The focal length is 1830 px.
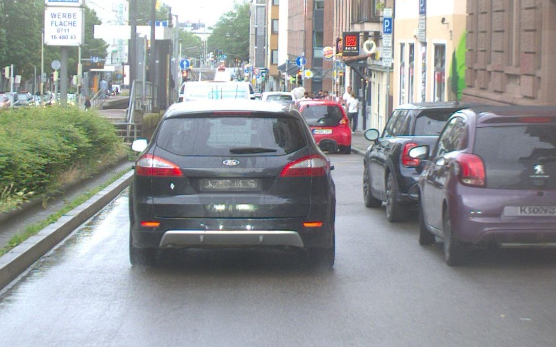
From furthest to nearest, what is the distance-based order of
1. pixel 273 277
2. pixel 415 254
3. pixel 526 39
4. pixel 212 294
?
1. pixel 526 39
2. pixel 415 254
3. pixel 273 277
4. pixel 212 294

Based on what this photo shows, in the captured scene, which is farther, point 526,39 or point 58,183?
point 526,39

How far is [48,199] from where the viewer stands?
64.5 ft

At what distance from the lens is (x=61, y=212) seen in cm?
2191

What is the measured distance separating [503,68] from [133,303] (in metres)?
26.3

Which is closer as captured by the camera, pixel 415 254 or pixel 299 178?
pixel 299 178

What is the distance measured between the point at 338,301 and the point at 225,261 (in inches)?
51.3

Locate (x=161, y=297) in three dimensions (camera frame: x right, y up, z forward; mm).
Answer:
(-903, -959, 14226)

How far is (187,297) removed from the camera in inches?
572

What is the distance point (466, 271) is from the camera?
54.1ft

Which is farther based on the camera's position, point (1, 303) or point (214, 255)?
point (214, 255)

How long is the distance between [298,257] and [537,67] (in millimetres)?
20664

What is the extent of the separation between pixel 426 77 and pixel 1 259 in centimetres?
4154

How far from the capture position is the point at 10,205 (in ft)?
64.0

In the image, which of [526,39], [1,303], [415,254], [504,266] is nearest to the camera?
[1,303]

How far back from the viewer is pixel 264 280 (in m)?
15.6

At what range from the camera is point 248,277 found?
52.0 feet

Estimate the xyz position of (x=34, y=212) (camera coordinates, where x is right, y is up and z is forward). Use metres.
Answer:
(-2.56, -0.40, 19.24)

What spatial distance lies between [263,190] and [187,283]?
1.03 metres

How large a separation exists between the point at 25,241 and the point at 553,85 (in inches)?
707

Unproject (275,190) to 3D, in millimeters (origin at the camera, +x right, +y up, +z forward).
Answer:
(-21, -134, 14848)

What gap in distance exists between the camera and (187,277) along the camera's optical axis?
50.5ft

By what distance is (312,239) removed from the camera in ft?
48.9
